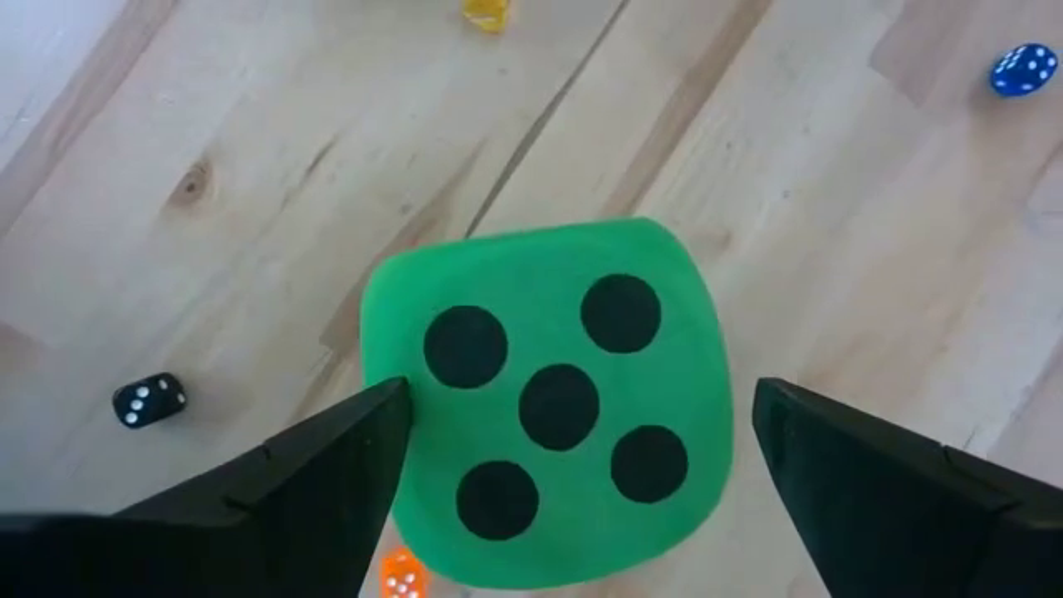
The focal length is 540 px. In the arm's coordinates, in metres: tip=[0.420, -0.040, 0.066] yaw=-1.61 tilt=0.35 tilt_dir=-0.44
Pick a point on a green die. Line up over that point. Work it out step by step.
Green die: pixel (543, 329)
Spot straight below the gripper: (585, 397)
Error right in the picture ~ -0.009 m
Error up in the picture ~ 0.014 m
Picture right, in the arm's axes = (cos(yaw), sin(yaw)) = (cos(-1.61), sin(-1.61)) = (-0.039, -0.999)
Picture up, in the arm's axes = (-sin(yaw), cos(yaw)) = (0.999, -0.039)
Move = error right * picture right + error up * picture up = -0.009 * (-0.039, -0.999) + 0.014 * (0.999, -0.039) = (0.014, 0.008) m
New position = tip + move = (0.420, -0.040) + (0.014, 0.008) = (0.434, -0.032) m
Length of the move = sqrt(0.014**2 + 0.008**2) = 0.016 m
Lined up before the move (within 0.02 m)? 0.016 < 0.02, so yes
